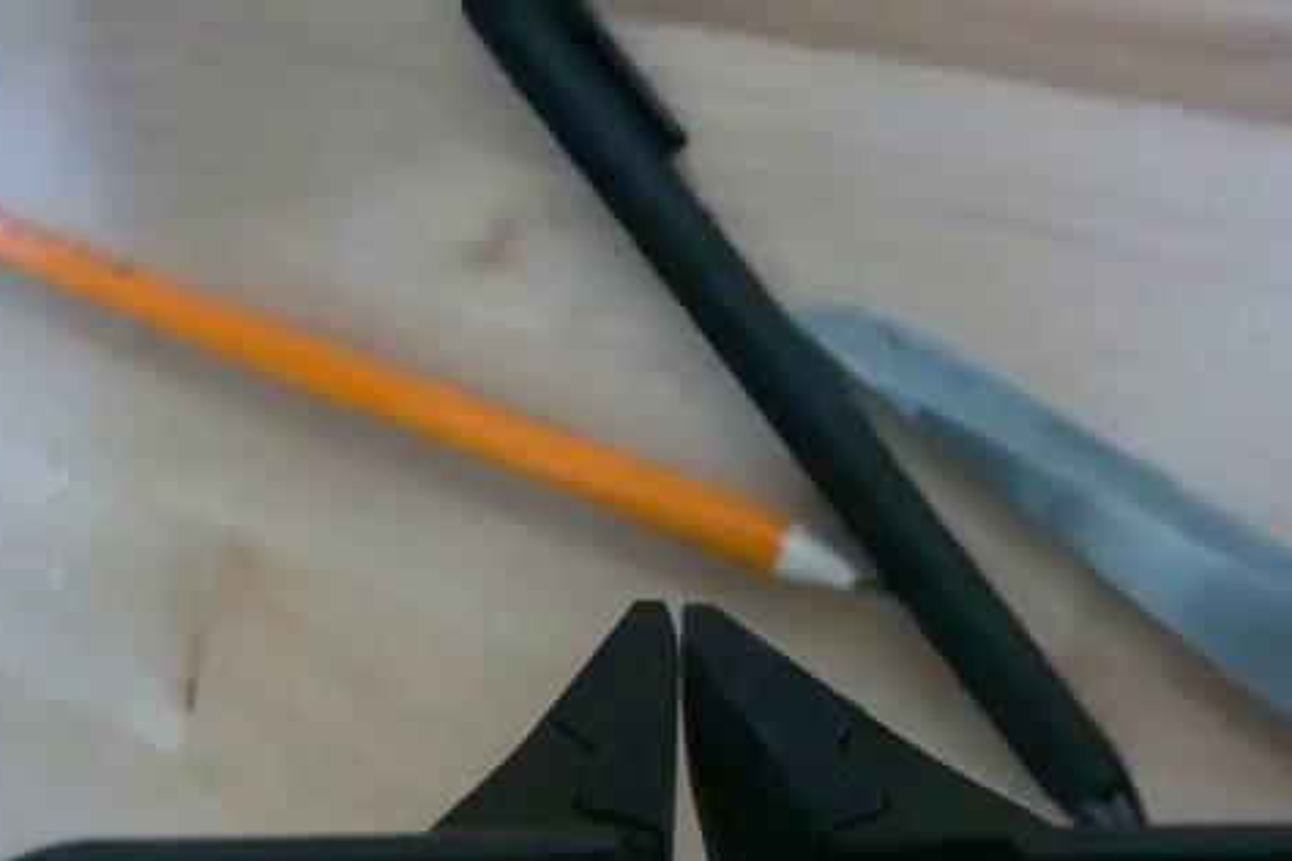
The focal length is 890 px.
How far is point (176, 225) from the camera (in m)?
0.14
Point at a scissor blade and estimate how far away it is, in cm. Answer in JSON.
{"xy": [1110, 534], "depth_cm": 10.3}
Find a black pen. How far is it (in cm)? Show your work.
Location: (804, 411)
Opposite edges: (775, 433), (846, 382)
Apparent size = √((846 − 775)² + (433 − 382)²) = 87 px
Actual size ≈ 1.1 cm
Distance = focal length × actual size ÷ apparent size = 890 × 1.1 ÷ 87 = 11.3 cm
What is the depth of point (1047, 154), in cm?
10.2
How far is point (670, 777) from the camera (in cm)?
6.5
